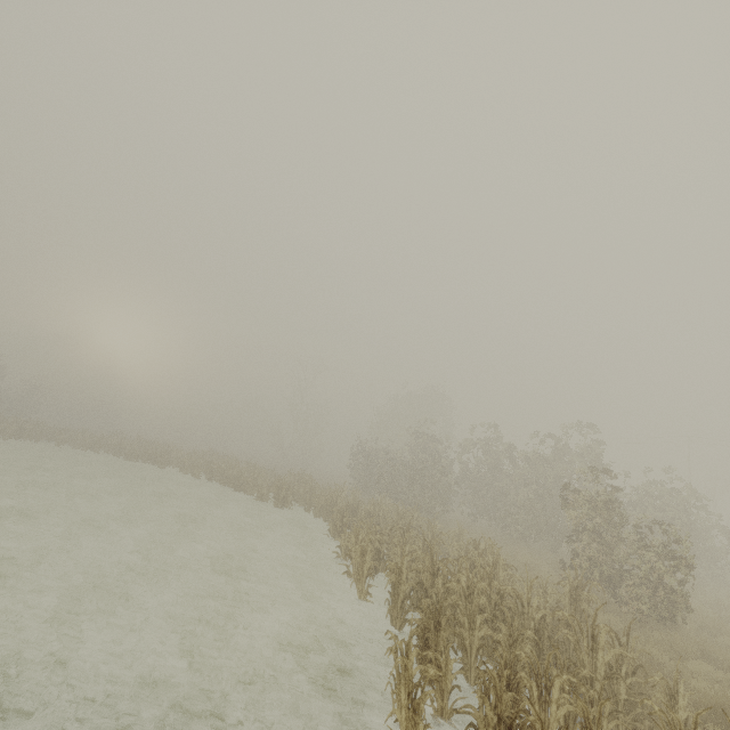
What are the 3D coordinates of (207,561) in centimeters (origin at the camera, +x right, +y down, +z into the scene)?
(-514, 641, 1188)

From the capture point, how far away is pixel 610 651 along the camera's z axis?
5.76 meters

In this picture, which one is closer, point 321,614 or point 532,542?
point 321,614

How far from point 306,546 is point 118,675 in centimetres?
990

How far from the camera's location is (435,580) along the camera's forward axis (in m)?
7.93

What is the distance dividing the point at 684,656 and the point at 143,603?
13289mm

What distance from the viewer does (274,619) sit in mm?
8820

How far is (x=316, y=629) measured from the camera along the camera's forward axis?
8.55m

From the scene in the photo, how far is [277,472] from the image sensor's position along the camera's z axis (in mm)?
34656

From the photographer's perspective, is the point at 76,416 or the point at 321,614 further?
the point at 76,416

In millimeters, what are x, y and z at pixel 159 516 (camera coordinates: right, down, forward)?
(-9219, 6767, 16344)

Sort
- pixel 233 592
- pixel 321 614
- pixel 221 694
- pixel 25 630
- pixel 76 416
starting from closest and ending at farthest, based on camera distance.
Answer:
pixel 221 694 → pixel 25 630 → pixel 321 614 → pixel 233 592 → pixel 76 416

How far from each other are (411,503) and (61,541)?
18.7 metres

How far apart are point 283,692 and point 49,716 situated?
326cm

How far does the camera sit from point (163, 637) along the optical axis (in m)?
7.34

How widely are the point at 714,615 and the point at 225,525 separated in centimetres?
1872

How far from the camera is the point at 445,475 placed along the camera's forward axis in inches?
915

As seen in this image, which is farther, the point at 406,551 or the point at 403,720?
the point at 406,551

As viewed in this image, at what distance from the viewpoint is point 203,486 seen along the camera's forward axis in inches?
998

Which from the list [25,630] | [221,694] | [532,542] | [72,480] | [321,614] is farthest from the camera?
[532,542]
